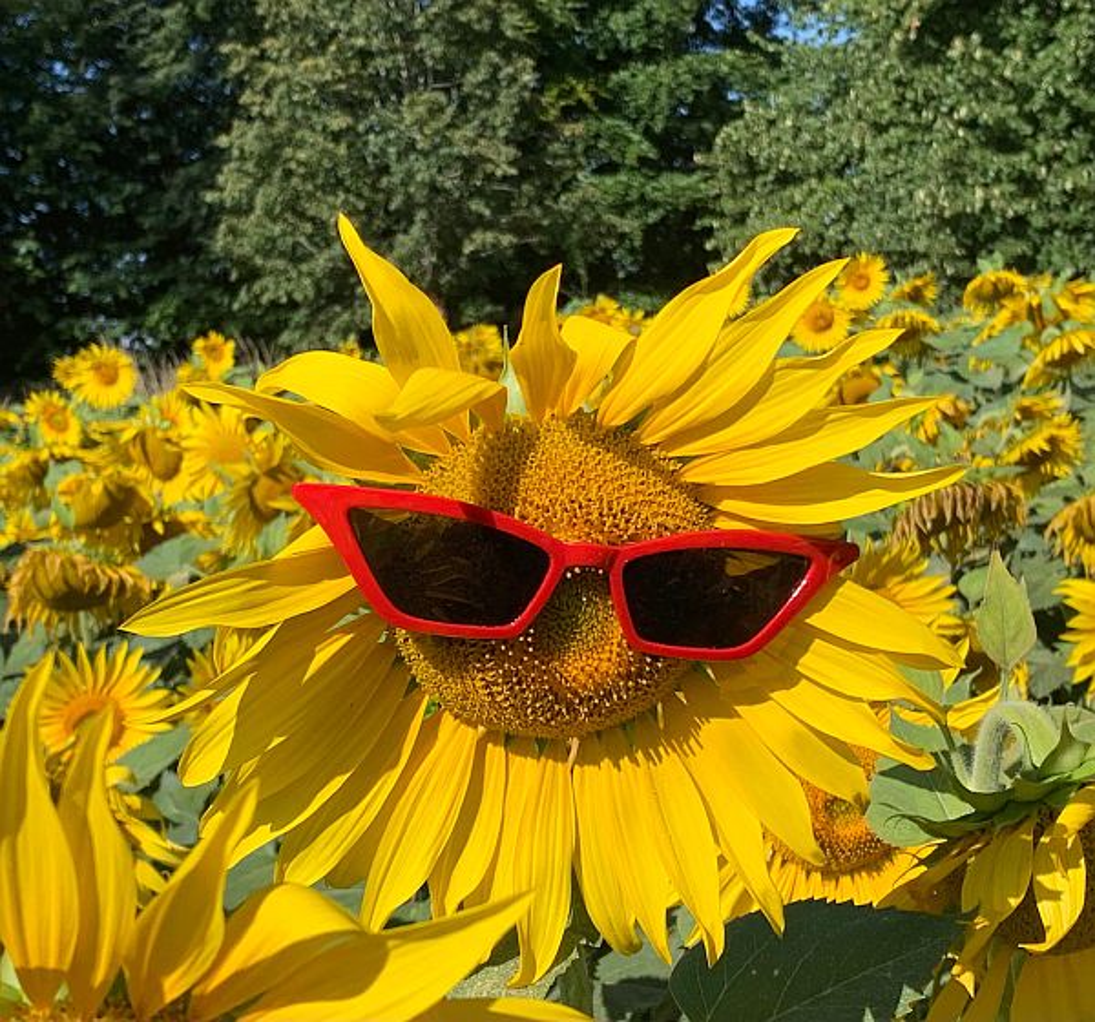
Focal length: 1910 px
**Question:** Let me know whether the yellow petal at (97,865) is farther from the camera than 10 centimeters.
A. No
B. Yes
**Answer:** B

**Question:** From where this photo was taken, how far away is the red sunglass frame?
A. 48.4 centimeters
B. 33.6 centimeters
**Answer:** A

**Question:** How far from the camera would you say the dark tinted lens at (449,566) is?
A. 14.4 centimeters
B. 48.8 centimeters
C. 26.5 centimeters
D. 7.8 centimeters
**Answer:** B

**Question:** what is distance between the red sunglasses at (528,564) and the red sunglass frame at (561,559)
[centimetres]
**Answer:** 0.9 centimeters.

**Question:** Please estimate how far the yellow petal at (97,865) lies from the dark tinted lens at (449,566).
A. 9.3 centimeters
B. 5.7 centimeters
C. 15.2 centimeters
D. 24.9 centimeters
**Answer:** C

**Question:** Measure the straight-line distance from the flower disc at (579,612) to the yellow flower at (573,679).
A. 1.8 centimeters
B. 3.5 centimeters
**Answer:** A

